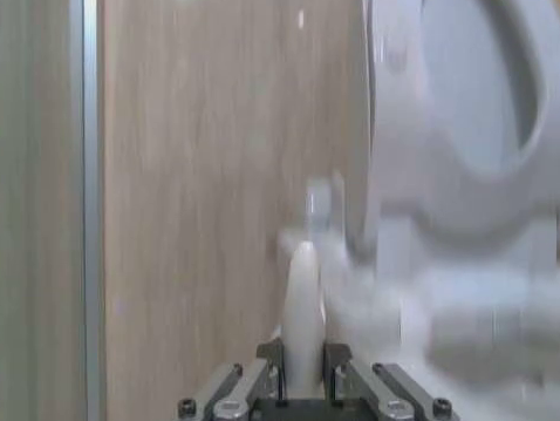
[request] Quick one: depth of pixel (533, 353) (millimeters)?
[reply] Close to 494 mm.
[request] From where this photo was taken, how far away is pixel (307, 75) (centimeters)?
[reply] I'd estimate 83.3 cm.
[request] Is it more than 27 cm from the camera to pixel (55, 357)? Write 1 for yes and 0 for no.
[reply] 1
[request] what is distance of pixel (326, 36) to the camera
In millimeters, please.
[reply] Approximately 852 mm.
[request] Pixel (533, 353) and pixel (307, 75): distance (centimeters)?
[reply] I'd say 57.4 cm.
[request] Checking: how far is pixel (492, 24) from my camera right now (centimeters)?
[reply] The depth is 64.1 cm.
